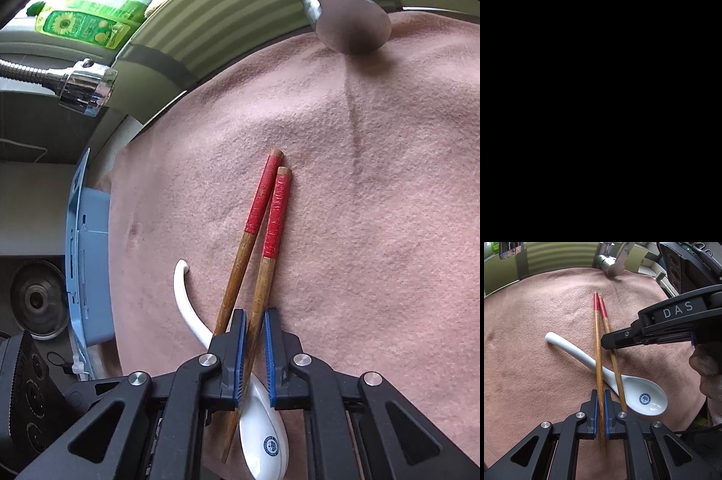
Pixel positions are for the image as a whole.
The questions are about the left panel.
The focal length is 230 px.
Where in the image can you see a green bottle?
(87, 22)

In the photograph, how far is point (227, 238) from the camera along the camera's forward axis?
0.141 meters

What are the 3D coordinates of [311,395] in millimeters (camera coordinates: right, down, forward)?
(22, 48, 56)

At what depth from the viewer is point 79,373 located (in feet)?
1.945

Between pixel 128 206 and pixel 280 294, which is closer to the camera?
pixel 280 294

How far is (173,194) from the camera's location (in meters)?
0.184

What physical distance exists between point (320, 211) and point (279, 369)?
0.238 feet

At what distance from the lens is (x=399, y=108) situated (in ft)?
0.244

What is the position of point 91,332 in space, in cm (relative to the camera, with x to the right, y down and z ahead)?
(-23.1, 13.5, 27.5)

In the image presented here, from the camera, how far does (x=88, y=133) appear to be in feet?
1.436

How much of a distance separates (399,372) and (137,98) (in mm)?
385

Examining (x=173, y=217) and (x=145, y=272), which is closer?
(x=173, y=217)

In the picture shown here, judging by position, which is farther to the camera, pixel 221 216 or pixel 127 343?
pixel 127 343

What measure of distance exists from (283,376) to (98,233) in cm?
34.4

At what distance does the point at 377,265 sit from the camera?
3.32 inches

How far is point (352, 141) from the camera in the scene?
0.302 ft

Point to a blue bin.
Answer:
(85,269)

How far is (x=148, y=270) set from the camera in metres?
0.209

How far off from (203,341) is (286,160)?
0.381ft
